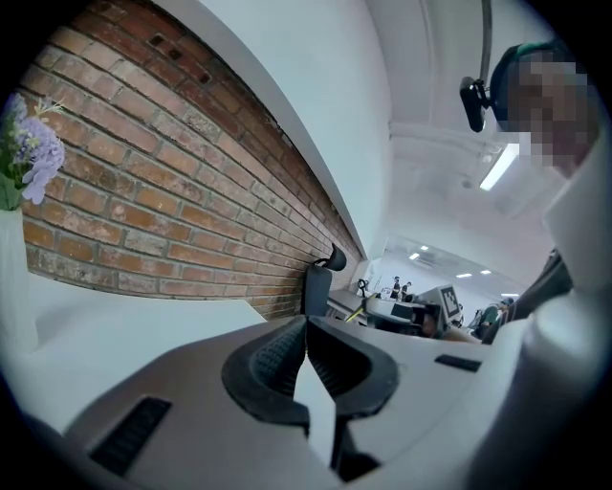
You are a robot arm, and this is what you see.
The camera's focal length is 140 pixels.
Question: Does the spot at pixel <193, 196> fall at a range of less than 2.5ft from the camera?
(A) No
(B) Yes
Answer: (B) Yes

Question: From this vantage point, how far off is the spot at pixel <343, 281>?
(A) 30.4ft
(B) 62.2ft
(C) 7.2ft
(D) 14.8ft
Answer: (C) 7.2ft

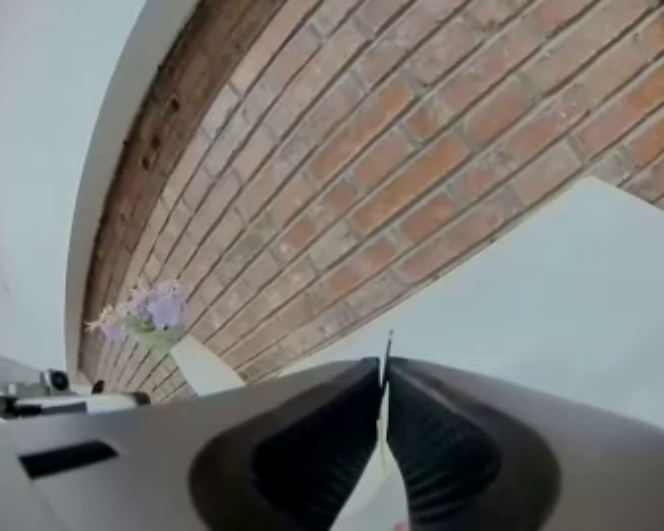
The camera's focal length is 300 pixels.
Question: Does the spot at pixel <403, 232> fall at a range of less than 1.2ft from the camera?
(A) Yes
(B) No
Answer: (B) No

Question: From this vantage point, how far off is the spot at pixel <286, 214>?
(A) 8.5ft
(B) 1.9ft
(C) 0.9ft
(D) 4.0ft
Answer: (B) 1.9ft

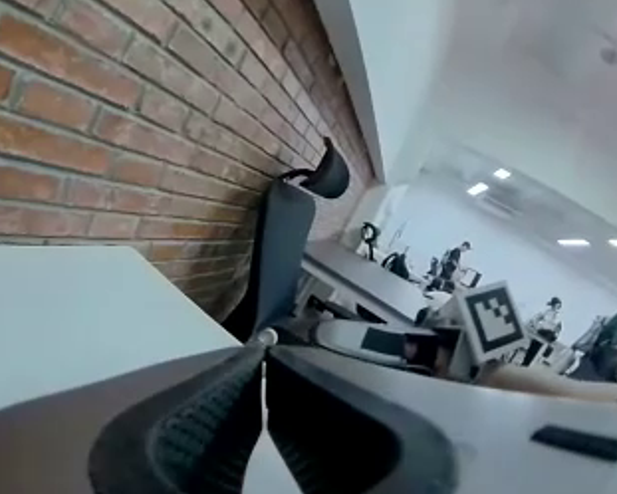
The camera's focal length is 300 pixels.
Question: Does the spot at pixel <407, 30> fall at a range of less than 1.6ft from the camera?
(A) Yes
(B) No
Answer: (B) No

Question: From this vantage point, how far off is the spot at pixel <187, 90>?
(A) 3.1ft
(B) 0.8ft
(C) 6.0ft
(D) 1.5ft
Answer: (D) 1.5ft

